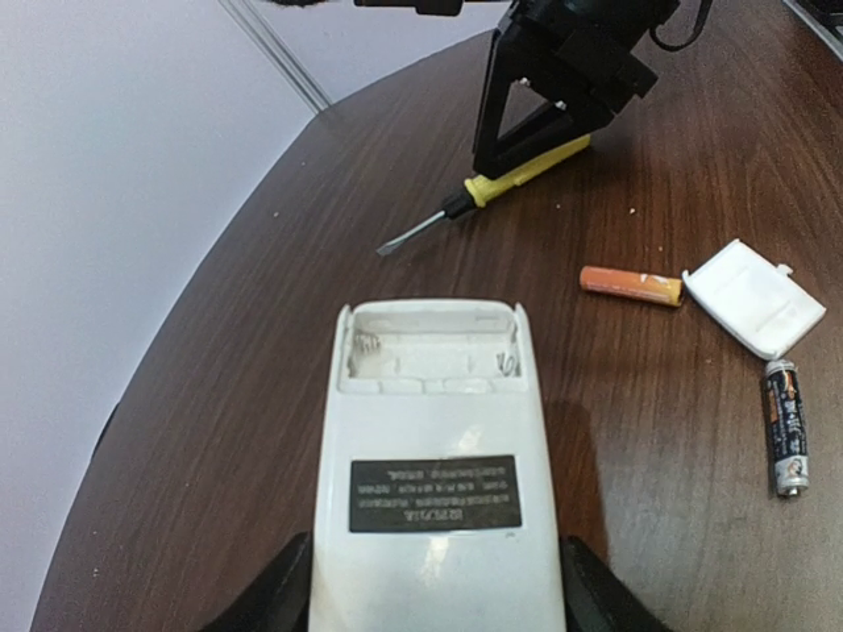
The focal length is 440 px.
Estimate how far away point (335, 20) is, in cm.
59.8
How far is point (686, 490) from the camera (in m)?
0.114
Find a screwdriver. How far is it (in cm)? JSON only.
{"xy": [478, 191], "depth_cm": 24.6}
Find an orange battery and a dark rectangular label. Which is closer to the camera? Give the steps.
Orange battery: at (653, 289), depth ≈ 15.3 cm
Dark rectangular label: at (443, 494), depth ≈ 9.1 cm
Depths: 9.1 < 15.3
Closer: dark rectangular label
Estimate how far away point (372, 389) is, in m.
0.108
